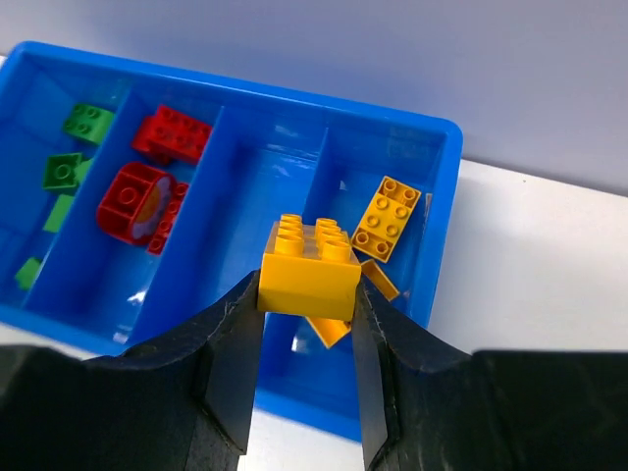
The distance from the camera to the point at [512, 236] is 0.308 m.
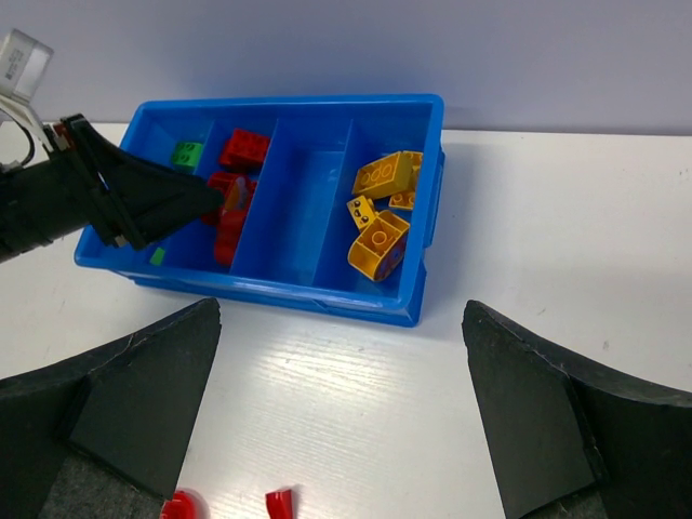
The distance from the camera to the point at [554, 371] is 0.084 m.
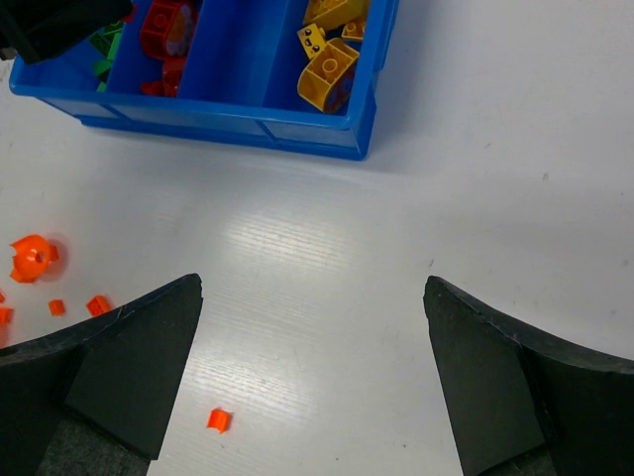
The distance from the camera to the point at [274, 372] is 0.354 m.
